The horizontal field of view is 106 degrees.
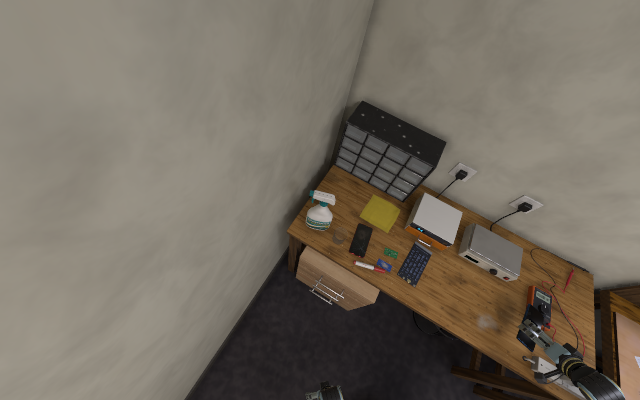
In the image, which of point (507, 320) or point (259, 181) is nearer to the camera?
point (259, 181)

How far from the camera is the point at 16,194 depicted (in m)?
0.23

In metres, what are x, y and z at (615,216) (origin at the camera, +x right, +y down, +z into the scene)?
(1.096, 0.061, 0.905)

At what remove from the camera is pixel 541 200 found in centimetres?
100.7

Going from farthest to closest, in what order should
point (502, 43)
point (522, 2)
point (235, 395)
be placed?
point (235, 395), point (502, 43), point (522, 2)

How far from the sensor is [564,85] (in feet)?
2.31

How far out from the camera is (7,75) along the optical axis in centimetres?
18.5

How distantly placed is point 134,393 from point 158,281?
1.509 ft

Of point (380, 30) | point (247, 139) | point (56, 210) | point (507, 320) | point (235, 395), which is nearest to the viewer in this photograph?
point (56, 210)

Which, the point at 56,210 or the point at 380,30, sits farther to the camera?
the point at 380,30

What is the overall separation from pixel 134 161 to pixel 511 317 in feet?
4.44

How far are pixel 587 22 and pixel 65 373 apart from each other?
1.31 m

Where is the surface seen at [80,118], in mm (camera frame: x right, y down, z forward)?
(-236, -80, 240)

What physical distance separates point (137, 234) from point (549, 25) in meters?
1.05

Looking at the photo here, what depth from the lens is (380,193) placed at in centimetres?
121.2

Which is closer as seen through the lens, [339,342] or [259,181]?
[259,181]

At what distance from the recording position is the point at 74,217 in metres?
0.28

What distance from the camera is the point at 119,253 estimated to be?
37.5cm

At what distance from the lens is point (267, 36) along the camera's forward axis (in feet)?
1.38

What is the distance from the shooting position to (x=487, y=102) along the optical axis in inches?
32.95

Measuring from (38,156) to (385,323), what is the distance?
1846 millimetres

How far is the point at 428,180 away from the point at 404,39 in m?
0.66

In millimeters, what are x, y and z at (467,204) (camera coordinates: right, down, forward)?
(741, 23, 1226)
